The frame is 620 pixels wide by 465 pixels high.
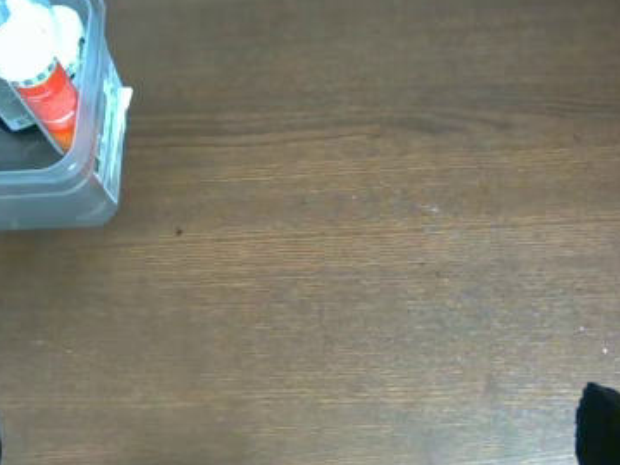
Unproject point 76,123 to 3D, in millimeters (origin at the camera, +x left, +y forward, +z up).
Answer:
(129, 298, 60)

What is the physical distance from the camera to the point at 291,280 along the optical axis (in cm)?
37.4

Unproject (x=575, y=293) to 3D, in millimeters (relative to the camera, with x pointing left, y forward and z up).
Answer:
(-170, 376, -39)

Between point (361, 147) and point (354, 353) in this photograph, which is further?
point (361, 147)

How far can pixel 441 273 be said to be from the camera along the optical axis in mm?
378

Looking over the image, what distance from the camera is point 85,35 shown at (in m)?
0.33

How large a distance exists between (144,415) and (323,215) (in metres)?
0.17

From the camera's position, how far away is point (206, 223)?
385mm

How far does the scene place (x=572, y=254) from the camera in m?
0.39

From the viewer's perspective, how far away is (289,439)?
1.117 feet

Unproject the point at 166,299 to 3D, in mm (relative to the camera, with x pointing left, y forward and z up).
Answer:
(95, 367, -45)

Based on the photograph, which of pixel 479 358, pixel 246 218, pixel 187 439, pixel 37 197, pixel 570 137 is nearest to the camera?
pixel 37 197

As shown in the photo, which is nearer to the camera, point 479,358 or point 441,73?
point 479,358

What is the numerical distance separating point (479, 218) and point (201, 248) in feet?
0.62

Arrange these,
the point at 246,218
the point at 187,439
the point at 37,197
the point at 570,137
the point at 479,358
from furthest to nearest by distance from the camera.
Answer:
the point at 570,137, the point at 246,218, the point at 479,358, the point at 187,439, the point at 37,197

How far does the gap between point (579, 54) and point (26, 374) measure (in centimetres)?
45.7

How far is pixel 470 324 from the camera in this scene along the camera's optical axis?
0.37 m

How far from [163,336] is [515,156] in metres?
0.27

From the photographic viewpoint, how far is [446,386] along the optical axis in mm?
354

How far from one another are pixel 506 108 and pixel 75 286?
1.092ft

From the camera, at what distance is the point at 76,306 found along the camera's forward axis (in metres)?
0.36

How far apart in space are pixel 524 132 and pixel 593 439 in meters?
0.36

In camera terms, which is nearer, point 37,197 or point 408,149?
point 37,197
